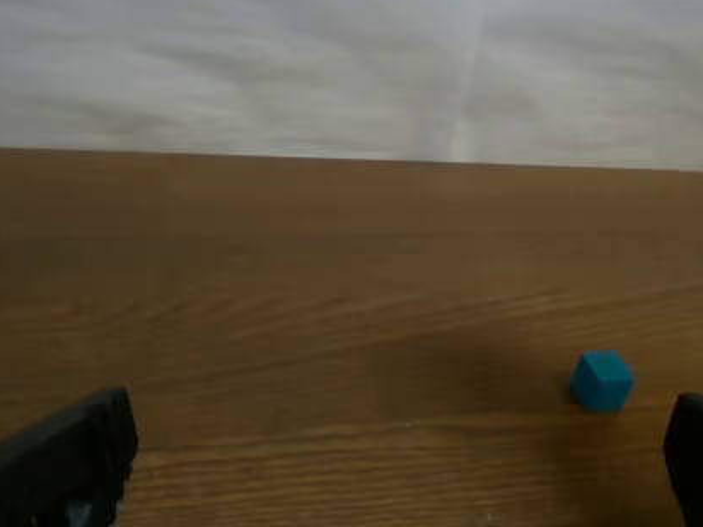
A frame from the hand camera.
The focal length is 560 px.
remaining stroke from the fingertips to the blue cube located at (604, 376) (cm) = 20.9
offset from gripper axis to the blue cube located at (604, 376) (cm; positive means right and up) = [12.2, -17.2]
